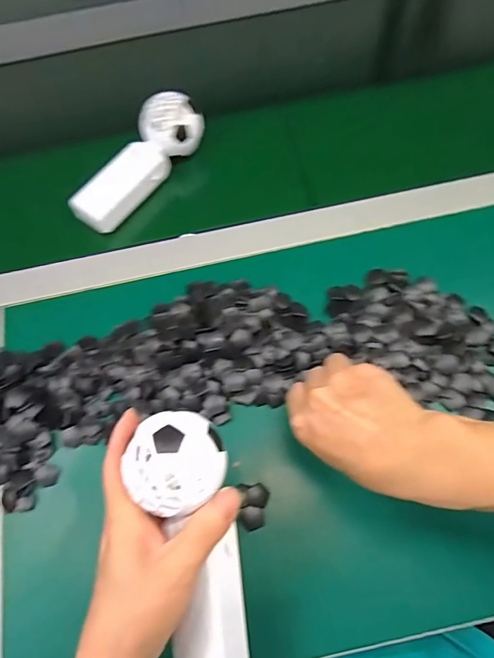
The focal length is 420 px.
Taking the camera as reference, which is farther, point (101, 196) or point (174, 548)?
point (101, 196)

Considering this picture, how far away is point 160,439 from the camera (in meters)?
0.241

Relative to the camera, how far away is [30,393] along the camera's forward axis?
0.370 metres

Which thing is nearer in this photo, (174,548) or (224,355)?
(174,548)

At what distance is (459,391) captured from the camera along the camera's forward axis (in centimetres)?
36.5

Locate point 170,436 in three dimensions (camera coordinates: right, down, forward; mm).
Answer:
(-44, 63, 242)

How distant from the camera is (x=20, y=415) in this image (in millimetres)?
359

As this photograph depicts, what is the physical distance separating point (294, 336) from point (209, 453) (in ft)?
0.555

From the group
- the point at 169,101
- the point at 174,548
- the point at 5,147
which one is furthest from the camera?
the point at 5,147

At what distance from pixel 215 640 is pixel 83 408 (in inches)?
8.51

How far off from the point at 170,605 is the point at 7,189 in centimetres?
67.0

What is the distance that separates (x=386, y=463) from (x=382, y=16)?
1241 millimetres

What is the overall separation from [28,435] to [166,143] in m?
0.332

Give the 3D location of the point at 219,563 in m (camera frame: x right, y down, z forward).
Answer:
(-0.016, 0.143, 0.248)

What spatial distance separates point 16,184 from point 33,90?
0.150 meters

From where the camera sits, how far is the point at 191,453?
238 mm

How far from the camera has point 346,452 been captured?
268mm

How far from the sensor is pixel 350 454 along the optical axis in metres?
0.267

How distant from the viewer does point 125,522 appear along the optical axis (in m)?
0.243

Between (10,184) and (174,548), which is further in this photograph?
(10,184)

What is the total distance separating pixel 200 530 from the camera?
241 mm

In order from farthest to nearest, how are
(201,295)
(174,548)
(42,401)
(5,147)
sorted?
1. (5,147)
2. (201,295)
3. (42,401)
4. (174,548)

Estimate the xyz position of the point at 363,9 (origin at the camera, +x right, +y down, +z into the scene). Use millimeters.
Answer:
(289, -792, 1130)
